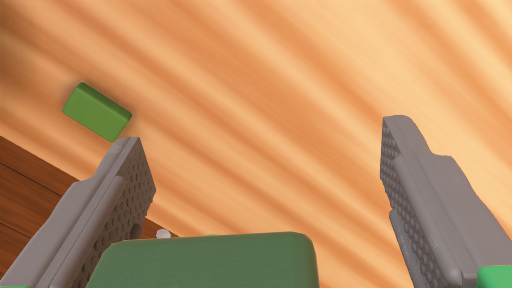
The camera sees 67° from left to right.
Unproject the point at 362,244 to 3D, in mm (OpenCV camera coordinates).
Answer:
(117, 111, 426)

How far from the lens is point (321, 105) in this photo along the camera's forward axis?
1.121 ft

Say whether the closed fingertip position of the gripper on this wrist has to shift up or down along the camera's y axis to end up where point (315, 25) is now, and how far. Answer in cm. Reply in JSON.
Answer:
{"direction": "up", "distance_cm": 9.9}

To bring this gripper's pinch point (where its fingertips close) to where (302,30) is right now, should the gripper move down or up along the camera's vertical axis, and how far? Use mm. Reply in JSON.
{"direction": "up", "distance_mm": 95}

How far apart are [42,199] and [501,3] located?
4.891 feet

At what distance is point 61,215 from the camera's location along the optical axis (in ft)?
0.381

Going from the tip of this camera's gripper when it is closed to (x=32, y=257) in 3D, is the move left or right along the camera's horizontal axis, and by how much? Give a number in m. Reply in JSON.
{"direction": "left", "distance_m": 0.061}

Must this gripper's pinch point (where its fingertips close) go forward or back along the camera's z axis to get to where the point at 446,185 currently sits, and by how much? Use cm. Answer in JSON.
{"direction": "back", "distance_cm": 5.1}

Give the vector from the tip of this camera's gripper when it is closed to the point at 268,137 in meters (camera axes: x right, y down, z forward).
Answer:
(0.010, -0.011, 0.203)

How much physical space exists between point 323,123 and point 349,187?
7.9 cm

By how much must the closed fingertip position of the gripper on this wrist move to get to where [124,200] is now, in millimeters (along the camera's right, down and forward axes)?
(-49, 15, -20)

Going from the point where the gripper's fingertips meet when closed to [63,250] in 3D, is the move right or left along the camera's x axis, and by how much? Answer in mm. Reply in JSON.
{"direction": "left", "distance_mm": 54}

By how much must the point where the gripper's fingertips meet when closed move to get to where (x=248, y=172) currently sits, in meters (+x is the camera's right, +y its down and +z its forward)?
(-0.010, 0.023, 0.225)

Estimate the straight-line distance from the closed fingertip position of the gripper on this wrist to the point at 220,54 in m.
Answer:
0.185

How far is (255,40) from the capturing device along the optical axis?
31.4 cm

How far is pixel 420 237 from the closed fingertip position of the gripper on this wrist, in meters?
0.069

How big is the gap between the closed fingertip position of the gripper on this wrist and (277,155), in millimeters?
214

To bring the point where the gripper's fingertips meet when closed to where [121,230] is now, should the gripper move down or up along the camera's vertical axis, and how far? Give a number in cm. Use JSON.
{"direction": "down", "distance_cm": 2.5}

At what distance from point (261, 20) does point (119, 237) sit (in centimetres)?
22.3

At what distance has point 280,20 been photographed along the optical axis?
30.5 cm
